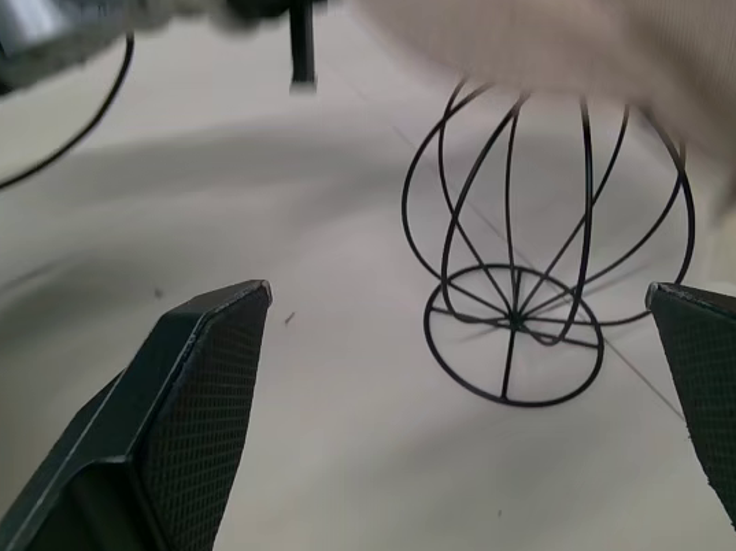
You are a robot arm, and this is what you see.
From the camera's viewpoint, the farther of the spot at pixel (88, 422) and the spot at pixel (225, 3) is the spot at pixel (225, 3).
The camera sees the spot at pixel (184, 336) at a depth of 73 mm.
The scene depth at the spot at pixel (477, 370) is 342 mm.
The estimated depth of the spot at pixel (585, 383) from the camera is 336 mm.
The camera is separated from the spot at pixel (452, 336) by 359 mm.
The 3D distance between the spot at pixel (585, 383) and the spot at pixel (225, 3) comes to 302 mm.
